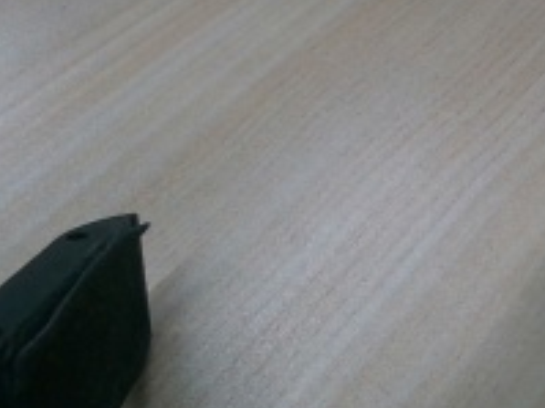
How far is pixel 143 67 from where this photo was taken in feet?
0.445

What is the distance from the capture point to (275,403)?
0.321 feet

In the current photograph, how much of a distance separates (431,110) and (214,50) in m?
0.050

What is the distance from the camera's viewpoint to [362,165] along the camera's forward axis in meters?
0.118

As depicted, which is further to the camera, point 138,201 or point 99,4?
point 99,4

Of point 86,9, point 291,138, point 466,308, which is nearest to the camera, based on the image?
point 466,308

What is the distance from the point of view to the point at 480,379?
0.096 metres

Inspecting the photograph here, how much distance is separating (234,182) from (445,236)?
4.2 centimetres

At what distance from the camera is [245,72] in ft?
0.435

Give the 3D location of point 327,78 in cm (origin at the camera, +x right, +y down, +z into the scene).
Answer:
(1.2, -2.8, 13.0)

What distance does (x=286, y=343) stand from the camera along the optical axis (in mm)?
102

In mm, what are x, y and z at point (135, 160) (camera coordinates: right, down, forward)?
(-27, -9, 123)

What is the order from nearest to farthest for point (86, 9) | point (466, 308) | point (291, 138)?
point (466, 308), point (291, 138), point (86, 9)

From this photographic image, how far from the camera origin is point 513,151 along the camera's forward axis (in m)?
0.117

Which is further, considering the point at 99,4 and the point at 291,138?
the point at 99,4

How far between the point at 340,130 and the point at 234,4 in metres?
0.044

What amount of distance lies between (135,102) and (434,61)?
2.59 inches

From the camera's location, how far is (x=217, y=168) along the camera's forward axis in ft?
0.397

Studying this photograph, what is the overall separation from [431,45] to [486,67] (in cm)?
1.3

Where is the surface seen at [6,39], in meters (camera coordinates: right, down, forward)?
(-0.060, -0.038, 0.143)

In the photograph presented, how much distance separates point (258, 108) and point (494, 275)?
0.194 ft

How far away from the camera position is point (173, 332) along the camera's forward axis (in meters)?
0.105

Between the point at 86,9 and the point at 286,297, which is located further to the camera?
the point at 86,9
